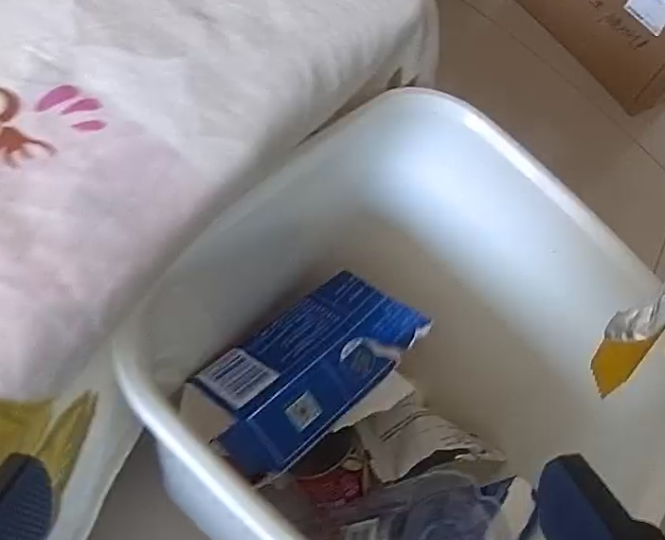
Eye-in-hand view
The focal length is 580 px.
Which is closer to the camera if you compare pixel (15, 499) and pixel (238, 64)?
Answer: Pixel (15, 499).
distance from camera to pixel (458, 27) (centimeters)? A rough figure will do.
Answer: 83 cm.
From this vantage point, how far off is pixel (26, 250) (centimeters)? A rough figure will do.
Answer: 13 cm.
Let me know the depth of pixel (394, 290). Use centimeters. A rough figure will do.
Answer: 39 cm.
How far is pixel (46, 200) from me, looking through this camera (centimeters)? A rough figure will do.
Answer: 14 cm.
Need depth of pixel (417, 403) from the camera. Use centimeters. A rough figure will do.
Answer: 43 cm.
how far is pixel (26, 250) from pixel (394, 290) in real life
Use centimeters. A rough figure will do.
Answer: 29 cm.
